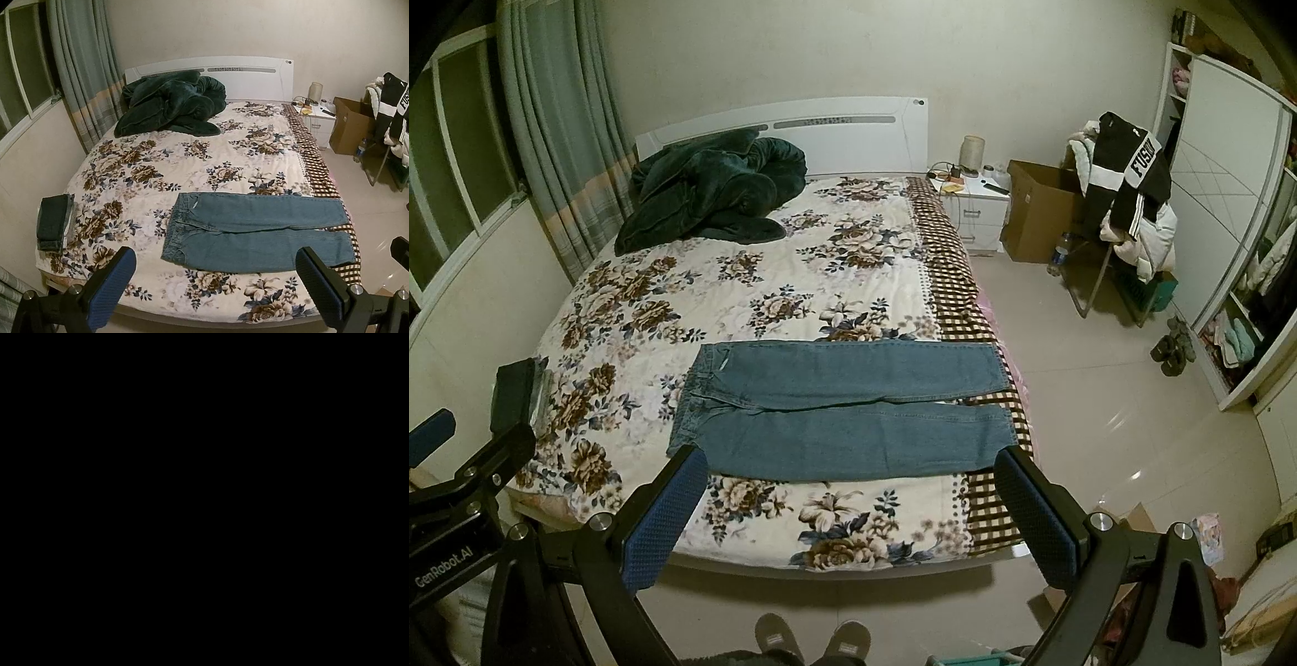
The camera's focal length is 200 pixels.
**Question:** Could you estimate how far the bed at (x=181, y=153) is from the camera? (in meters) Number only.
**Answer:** 1.25

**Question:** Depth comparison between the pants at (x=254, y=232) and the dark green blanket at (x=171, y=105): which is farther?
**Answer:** dark green blanket

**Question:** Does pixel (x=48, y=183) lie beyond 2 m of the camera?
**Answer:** no

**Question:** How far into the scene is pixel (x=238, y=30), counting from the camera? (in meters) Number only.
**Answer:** 1.58

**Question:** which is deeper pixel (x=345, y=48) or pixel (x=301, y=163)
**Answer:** pixel (x=345, y=48)

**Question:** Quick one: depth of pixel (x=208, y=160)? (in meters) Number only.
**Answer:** 1.17

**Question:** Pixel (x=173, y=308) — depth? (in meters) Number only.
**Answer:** 0.59

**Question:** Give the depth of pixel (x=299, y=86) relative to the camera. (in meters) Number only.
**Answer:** 1.86

